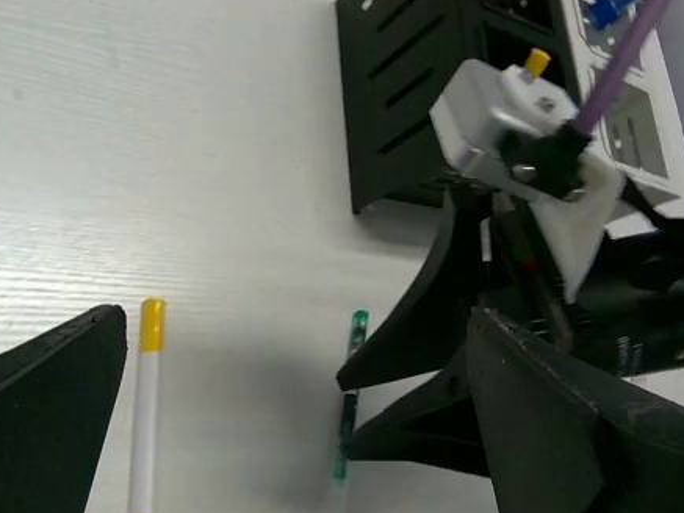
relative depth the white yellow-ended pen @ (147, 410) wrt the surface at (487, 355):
19.7 cm
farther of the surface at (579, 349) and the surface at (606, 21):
The surface at (606, 21)
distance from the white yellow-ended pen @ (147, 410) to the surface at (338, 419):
12.6 cm
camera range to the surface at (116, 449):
31.8 cm
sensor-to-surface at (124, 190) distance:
35.8 cm
